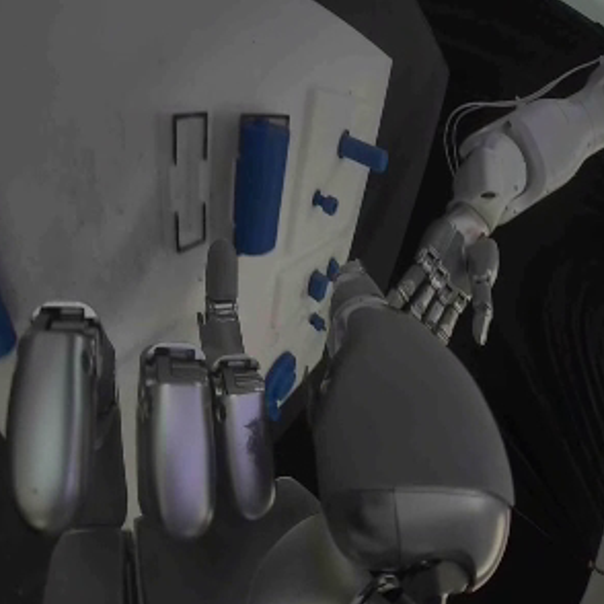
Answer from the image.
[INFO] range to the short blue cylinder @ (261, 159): 14 cm
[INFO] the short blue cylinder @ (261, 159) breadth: 3 cm
